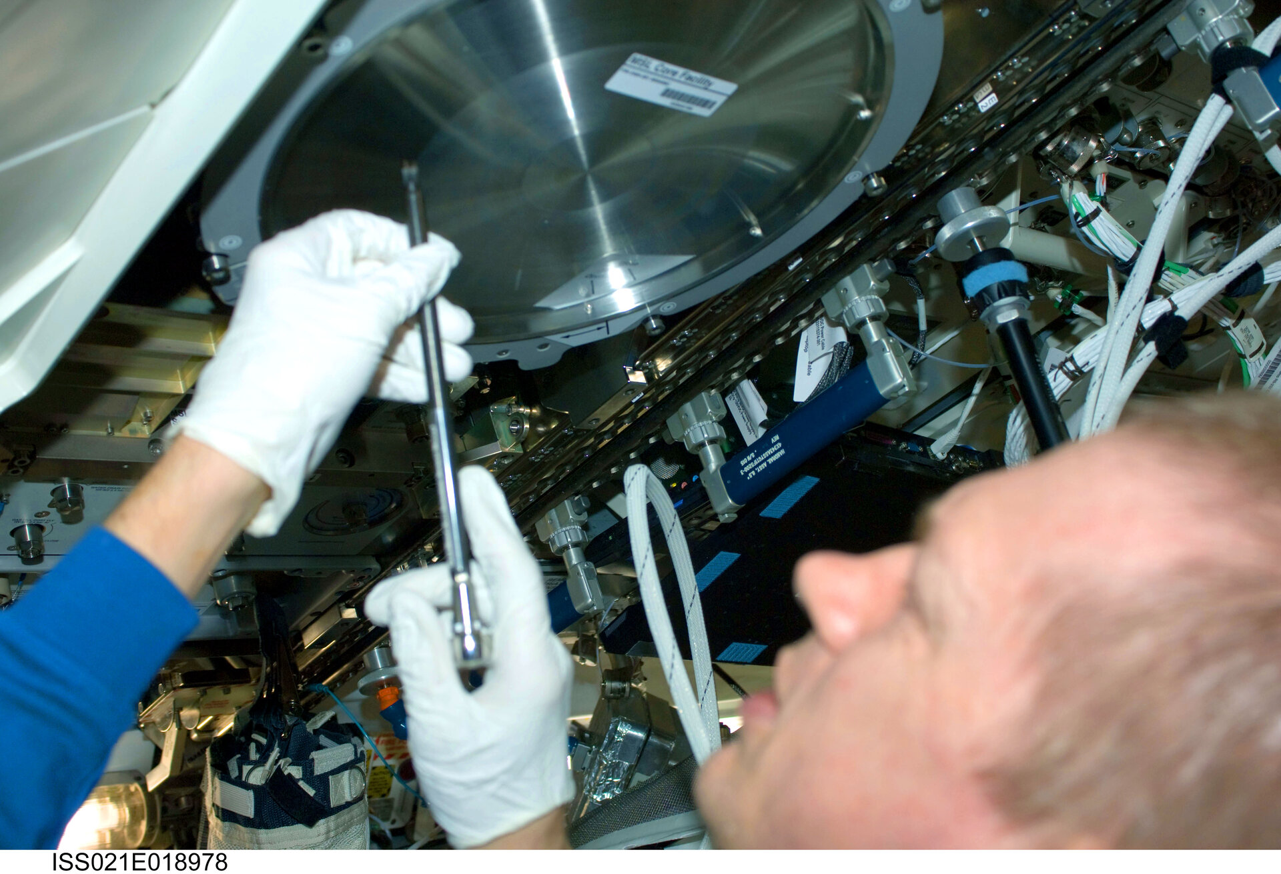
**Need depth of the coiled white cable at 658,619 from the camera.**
86.5 centimetres.

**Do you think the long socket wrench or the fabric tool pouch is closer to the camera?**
The long socket wrench.

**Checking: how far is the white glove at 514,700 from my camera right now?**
71.6 centimetres.

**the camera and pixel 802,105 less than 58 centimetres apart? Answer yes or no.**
No.

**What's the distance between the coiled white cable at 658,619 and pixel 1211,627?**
41.5 centimetres.

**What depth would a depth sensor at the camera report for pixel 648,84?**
69.7 centimetres.

